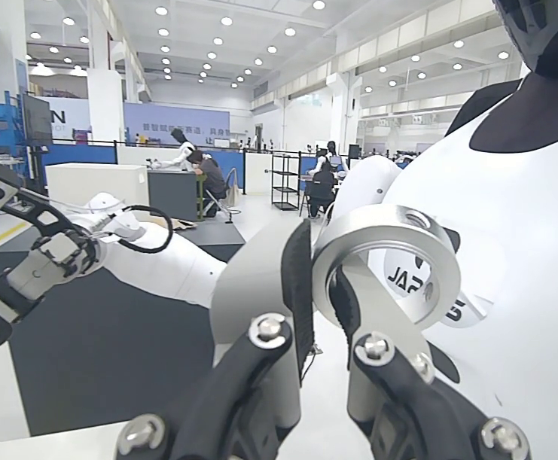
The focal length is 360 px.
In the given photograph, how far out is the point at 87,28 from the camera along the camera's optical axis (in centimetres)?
709.2

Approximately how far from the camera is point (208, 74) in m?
7.733

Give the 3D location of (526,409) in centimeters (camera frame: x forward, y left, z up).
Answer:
(16.4, -12.8, -9.4)

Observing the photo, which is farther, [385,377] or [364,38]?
[364,38]

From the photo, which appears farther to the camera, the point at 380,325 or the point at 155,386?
the point at 155,386

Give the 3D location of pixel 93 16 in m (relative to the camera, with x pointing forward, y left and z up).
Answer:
(6.980, 3.355, 3.861)

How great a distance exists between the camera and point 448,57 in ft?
20.859

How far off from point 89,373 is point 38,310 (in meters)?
0.266

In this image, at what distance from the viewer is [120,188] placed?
116.5 centimetres

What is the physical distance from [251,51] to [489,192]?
27.383 feet

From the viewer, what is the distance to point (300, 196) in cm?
655.0

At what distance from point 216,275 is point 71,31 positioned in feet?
27.269

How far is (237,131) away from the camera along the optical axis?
736.9cm

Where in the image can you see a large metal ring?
[387,264]

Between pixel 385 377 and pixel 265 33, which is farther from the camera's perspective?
pixel 265 33

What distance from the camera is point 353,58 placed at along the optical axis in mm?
7144

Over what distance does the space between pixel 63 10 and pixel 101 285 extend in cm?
765.9

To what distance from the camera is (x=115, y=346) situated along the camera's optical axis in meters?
1.225
